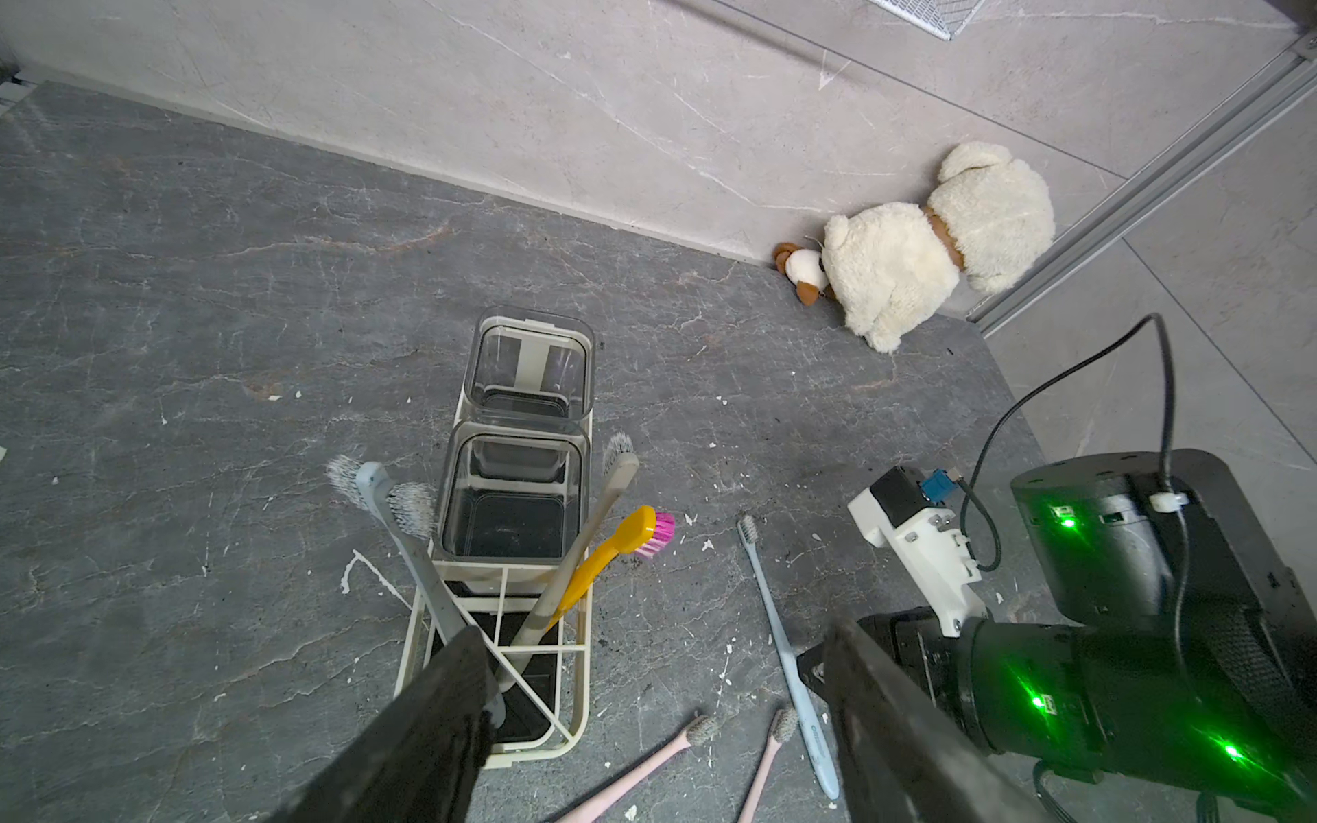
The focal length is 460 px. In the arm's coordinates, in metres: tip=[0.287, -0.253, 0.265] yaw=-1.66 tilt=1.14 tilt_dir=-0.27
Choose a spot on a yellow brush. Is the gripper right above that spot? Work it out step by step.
Yellow brush: at (647, 529)
Where the gripper would land: (515, 723)
Error right in the picture: about 0.019 m
Error up in the picture: about 0.049 m
Picture right, in the arm's axes = (cos(yaw), sin(yaw)) = (cos(-1.66), sin(-1.66)) = (-0.089, -0.996)
Picture up, in the arm's axes = (-sin(yaw), cos(yaw)) = (0.996, -0.089)
Move = error right * picture right + error up * picture up = 0.019 * (-0.089, -0.996) + 0.049 * (0.996, -0.089) = (0.047, -0.023) m
Target = tip + move = (0.287, -0.253) + (0.047, -0.023) = (0.334, -0.276) m
Distance to move = sqrt(0.047^2 + (-0.023)^2) = 0.052 m
Lined up (within 0.02 m)? 0.052 >= 0.02, so no
